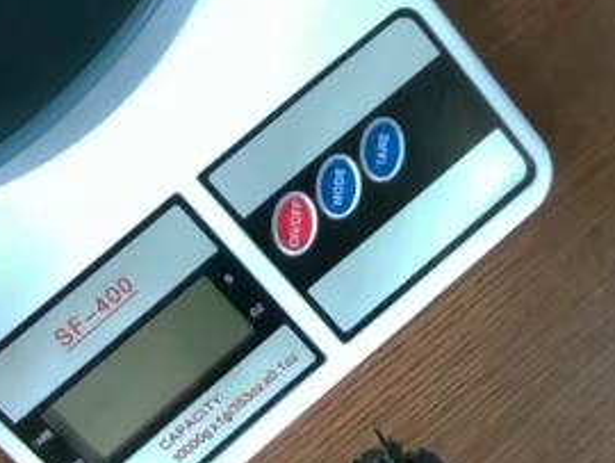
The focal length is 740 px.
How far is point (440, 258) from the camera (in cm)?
19.2
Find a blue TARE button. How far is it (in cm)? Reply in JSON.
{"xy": [383, 144], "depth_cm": 18.6}
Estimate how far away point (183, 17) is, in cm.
17.4
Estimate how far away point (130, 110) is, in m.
0.178
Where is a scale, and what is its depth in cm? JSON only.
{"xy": [135, 304], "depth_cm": 18.1}
